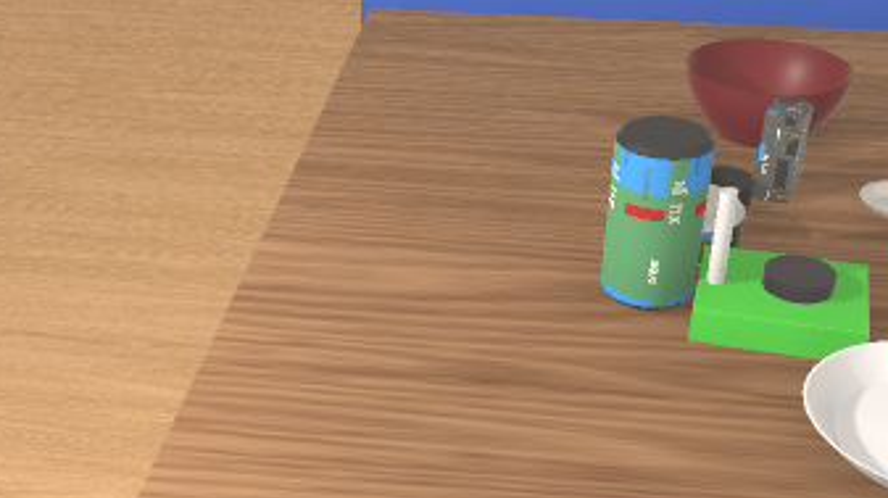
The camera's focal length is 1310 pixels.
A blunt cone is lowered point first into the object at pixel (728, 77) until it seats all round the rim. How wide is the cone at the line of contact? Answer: Roughly 13.9 cm
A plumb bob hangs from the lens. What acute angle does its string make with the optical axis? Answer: Roughly 62°
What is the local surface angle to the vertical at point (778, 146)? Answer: Roughly 0°
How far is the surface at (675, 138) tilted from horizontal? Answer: Roughly 1°
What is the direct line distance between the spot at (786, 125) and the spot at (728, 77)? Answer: Roughly 20.8 cm
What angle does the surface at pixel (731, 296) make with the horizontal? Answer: Roughly 1°
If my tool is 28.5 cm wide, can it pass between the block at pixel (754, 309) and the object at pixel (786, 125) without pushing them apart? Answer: No
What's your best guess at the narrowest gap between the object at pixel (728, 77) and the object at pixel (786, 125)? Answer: Roughly 3.5 cm
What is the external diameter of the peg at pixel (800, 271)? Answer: Roughly 4.8 cm
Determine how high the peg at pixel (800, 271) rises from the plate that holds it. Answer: Roughly 1.2 cm
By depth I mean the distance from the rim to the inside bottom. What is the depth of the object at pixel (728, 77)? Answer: Roughly 5.7 cm
